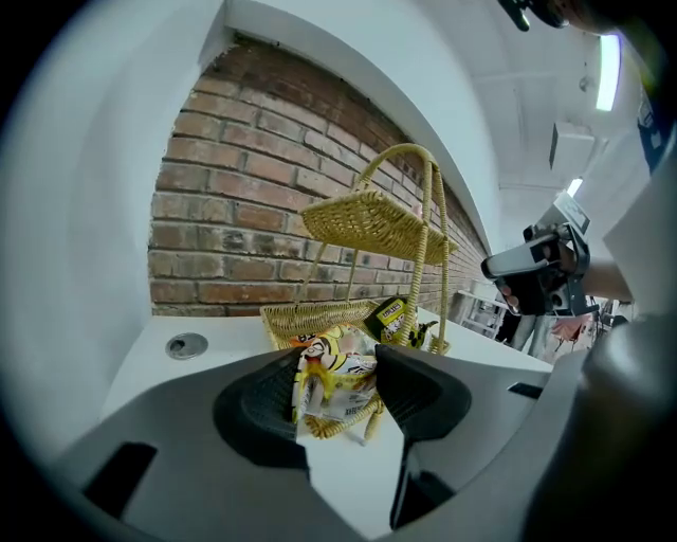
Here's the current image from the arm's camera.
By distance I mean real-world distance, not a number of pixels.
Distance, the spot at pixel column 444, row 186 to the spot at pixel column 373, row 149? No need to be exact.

I'd say 646 mm.

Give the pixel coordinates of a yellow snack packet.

column 331, row 383

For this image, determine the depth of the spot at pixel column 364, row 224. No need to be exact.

Looks like 130 mm.

